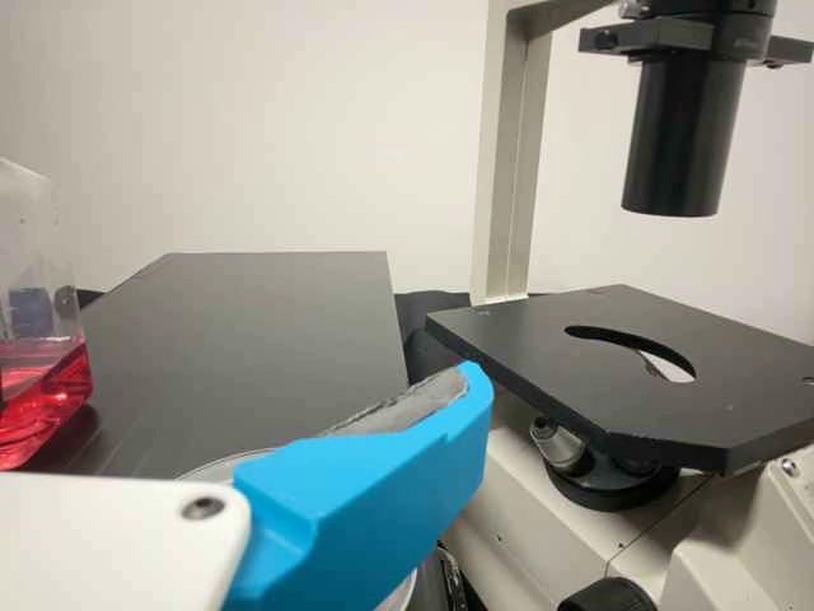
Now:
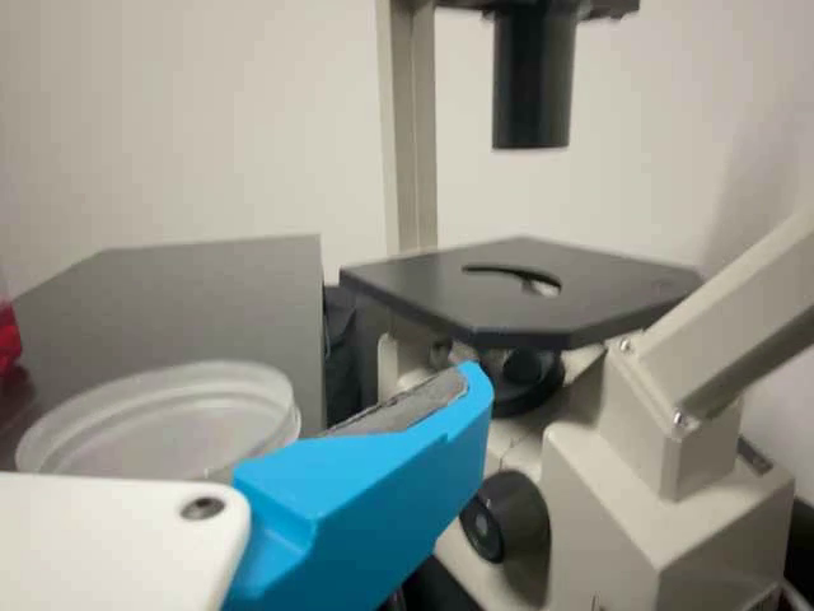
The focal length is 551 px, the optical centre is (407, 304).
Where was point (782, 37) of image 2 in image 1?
out of view
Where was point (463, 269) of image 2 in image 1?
[566, 330]
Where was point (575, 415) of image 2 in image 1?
[712, 535]
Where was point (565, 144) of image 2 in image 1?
[713, 213]
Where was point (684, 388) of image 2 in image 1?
out of view
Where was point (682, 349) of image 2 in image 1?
out of view
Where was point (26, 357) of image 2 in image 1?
[94, 393]
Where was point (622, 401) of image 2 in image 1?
[777, 531]
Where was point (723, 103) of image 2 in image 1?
out of view
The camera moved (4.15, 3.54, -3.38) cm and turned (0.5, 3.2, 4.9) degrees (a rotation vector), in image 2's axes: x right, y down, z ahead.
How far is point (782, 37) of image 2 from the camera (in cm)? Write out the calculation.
In image 1: out of view, so can't triangulate
Estimated depth ≈ 43.2 cm
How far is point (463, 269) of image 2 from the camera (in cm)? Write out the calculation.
In image 1: (566, 330)
Lens distortion: small
Corrected for the turn = (566, 330) rotated by (-0.5, -3.2, -4.9) degrees = (535, 322)
Parallax in x = 535 − 463 = 72 px
Pixels from centre = 535 − 407 = 128 px
Depth = (focal length × move right − pixels from centre × move ahead) / parallax = (551 × 4.15 − 128 × (-3.38)) / 72 = (2286.65 − (-432.64)) / 72 = 2719.29 / 72 = 37.8 cm
